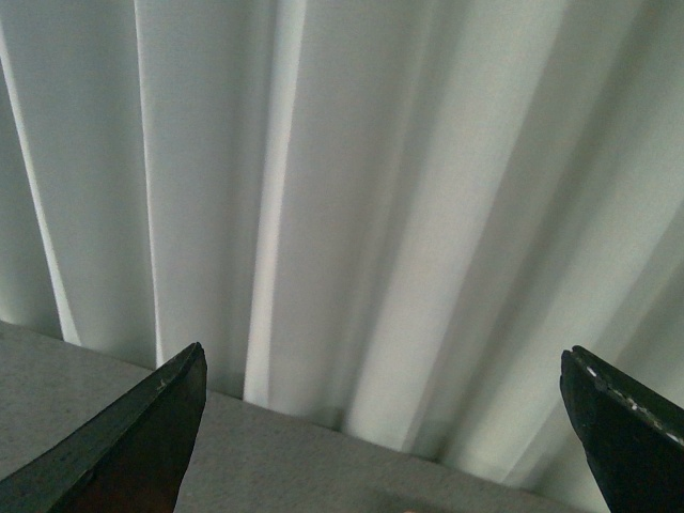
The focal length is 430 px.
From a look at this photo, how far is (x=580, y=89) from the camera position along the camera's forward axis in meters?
0.348

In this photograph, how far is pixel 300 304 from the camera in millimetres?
516

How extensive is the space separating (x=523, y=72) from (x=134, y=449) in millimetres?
370

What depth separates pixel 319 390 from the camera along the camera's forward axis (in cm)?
61.2

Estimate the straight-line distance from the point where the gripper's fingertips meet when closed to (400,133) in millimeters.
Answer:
332

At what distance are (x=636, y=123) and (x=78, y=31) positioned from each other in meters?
0.534

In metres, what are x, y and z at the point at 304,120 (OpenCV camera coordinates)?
(-0.035, -0.131, 0.392)

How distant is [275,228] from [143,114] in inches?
6.76

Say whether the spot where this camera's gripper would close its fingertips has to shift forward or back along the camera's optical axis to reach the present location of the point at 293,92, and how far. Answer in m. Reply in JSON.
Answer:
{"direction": "forward", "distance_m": 0.277}

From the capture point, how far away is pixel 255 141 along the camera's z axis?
1.488 ft

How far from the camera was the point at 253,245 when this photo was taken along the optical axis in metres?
0.532

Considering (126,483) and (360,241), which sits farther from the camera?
(360,241)

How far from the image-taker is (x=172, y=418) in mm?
83

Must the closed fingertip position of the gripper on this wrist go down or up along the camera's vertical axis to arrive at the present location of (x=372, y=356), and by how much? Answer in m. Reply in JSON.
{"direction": "down", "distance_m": 0.099}

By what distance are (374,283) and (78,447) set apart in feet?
1.468

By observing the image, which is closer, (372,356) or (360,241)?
(360,241)

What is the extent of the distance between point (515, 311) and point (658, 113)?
0.239m

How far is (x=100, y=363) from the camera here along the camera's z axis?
63.5cm

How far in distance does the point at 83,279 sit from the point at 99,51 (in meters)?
0.308

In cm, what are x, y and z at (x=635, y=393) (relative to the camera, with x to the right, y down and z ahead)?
(5.5, 2.5, 7.9)

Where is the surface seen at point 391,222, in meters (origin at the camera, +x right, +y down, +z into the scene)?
(0.054, -0.042, 0.461)

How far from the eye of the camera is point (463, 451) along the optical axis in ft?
1.951

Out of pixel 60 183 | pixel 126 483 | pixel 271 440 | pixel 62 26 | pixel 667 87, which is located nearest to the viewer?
pixel 126 483

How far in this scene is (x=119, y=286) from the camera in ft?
2.027

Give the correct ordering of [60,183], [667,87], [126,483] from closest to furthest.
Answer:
[126,483]
[667,87]
[60,183]

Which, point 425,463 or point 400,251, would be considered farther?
point 425,463

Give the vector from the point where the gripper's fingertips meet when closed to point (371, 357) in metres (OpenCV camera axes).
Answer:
(0.030, 0.100, 0.446)
